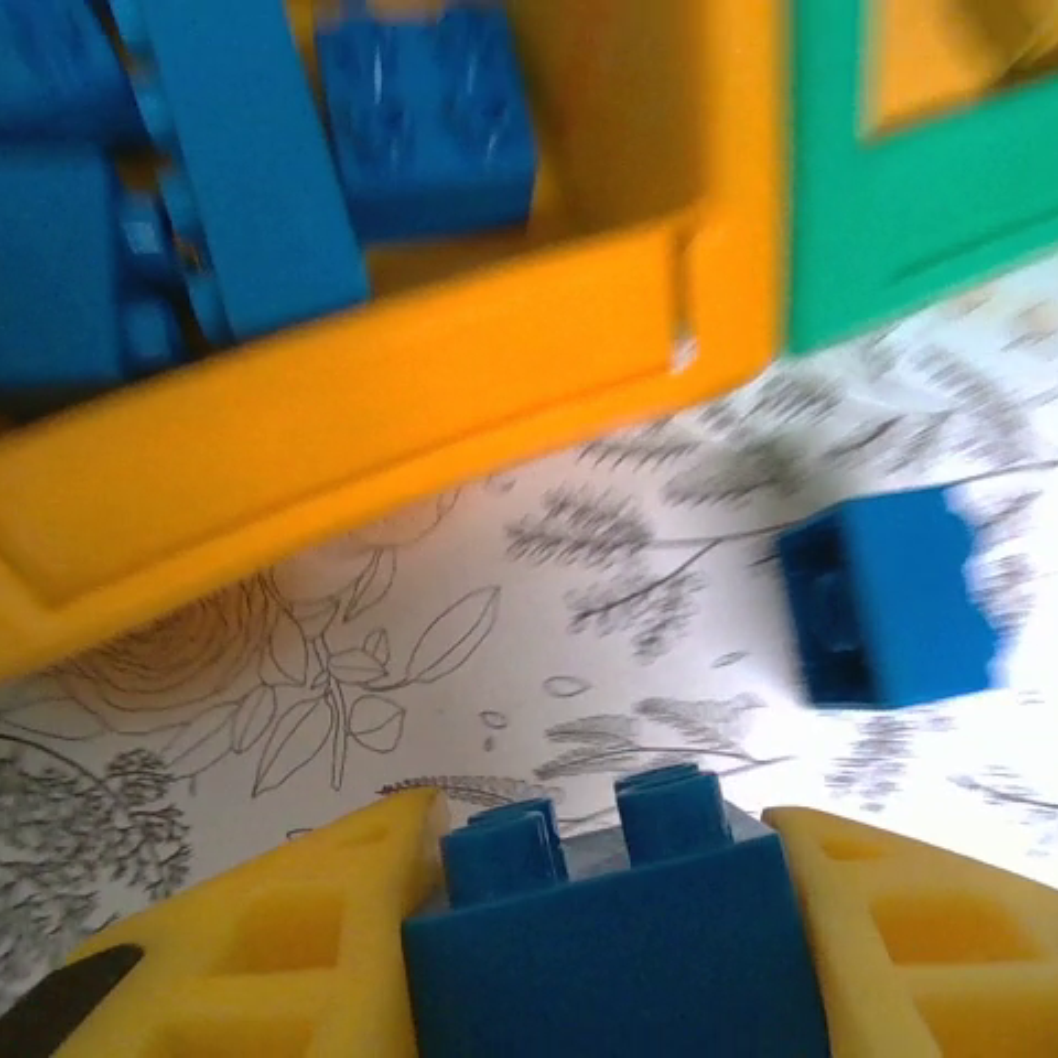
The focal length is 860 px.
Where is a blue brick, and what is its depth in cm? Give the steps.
Pixel: (607, 948)
Endpoints: (435, 910), (799, 910)
Size in the image = 799 - 435 = 364 px
Actual size ≈ 2.9 cm
Distance = focal length * actual size / size in the image = 860 * 2.9 / 364 = 6.9 cm
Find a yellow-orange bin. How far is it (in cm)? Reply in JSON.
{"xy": [287, 474], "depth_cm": 10.9}
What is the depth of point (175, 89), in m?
0.116
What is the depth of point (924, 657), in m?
0.124
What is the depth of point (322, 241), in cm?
11.8
